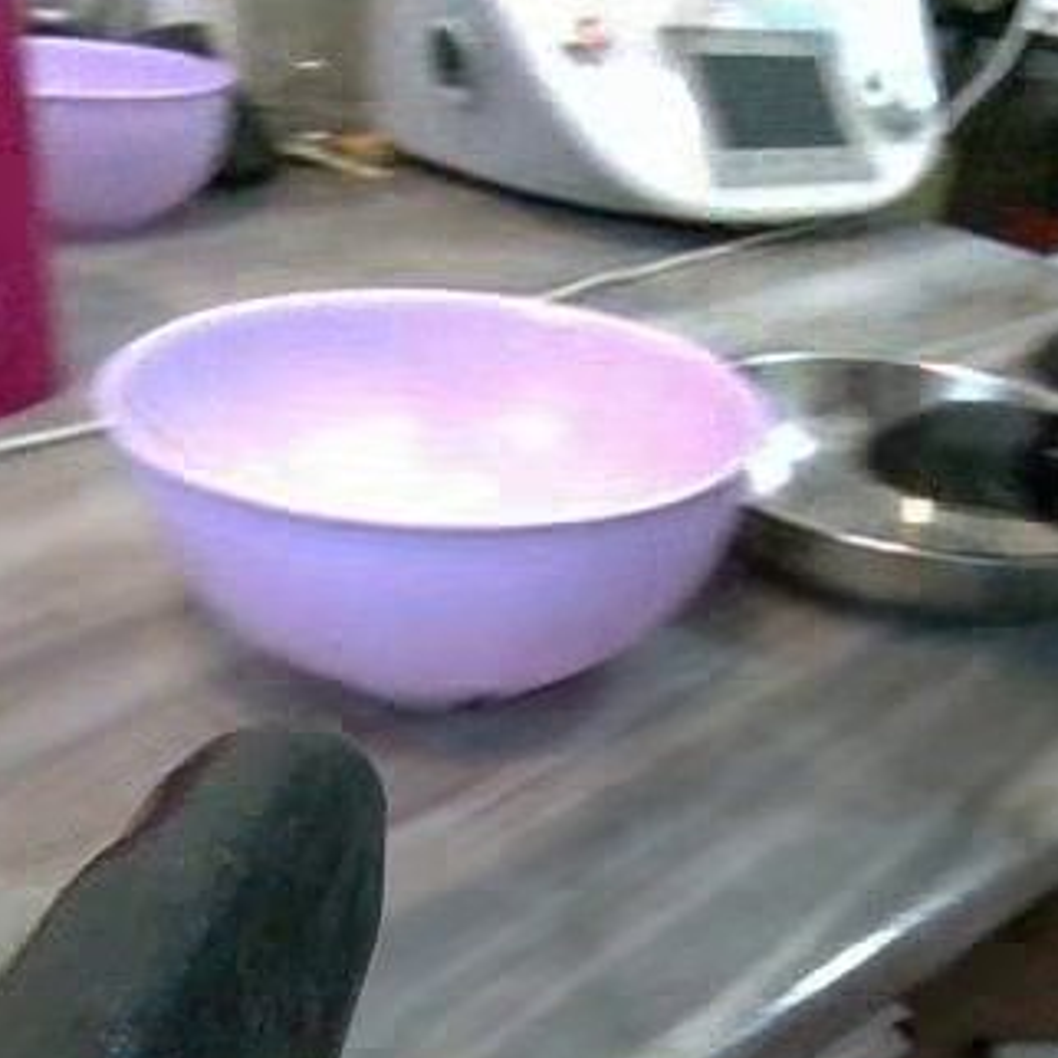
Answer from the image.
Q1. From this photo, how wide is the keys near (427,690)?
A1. no keys visible

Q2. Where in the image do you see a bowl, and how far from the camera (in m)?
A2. (432,474), 0.350 meters

